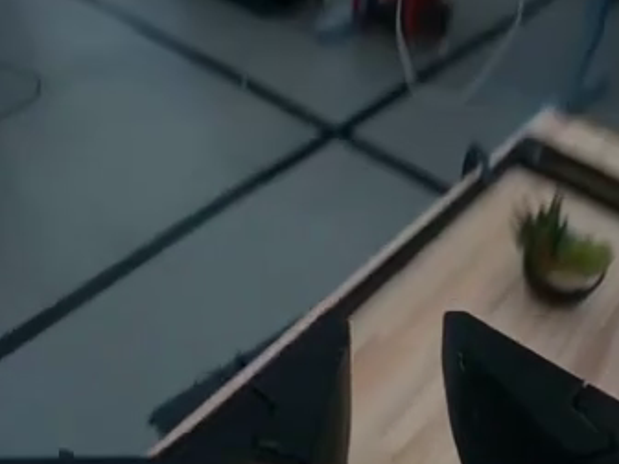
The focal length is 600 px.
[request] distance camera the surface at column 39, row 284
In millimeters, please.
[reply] 1928 millimeters
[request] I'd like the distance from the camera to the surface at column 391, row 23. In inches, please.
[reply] 125.6 inches
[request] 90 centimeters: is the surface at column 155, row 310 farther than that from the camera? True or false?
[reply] true
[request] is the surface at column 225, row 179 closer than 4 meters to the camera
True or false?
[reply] true
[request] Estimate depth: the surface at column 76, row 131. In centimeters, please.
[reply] 252.1 centimeters
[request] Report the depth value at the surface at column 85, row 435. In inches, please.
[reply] 61.4 inches
